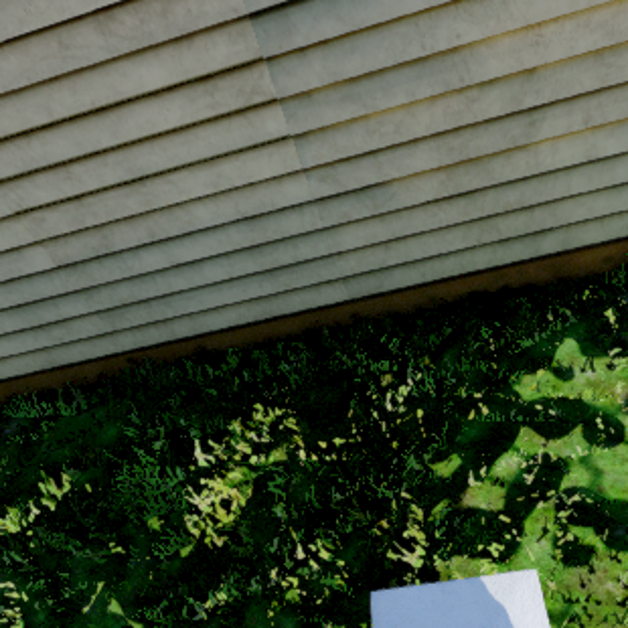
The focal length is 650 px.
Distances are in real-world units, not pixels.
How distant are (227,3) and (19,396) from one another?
12.9ft

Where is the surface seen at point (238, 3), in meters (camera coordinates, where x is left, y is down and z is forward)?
(0.40, -1.63, 3.69)

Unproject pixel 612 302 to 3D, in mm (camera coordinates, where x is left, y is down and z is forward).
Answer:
(-2281, -58, 4930)

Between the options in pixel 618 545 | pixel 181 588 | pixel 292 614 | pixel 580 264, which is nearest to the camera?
pixel 618 545

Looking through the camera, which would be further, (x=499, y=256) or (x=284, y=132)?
(x=499, y=256)

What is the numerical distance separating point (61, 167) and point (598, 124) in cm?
345

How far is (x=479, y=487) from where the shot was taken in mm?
4216

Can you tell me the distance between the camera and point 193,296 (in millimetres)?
5214

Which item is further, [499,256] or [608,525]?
[499,256]

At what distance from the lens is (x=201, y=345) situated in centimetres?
565

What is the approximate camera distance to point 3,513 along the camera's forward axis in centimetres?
526

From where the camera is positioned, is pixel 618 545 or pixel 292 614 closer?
pixel 618 545

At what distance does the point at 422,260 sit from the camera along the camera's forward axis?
5.01 meters

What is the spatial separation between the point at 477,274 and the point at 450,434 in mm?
1342

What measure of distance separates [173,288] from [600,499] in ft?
11.2

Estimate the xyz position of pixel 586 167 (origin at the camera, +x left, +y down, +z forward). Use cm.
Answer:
(-184, -96, 446)

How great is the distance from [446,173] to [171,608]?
3.49 m

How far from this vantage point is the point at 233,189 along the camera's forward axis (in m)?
4.52

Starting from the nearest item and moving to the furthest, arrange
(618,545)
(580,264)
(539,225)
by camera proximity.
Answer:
(618,545), (539,225), (580,264)

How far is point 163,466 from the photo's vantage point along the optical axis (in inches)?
201

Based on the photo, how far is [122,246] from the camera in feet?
15.8

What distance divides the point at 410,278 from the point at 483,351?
2.63ft

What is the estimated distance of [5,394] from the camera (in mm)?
6064
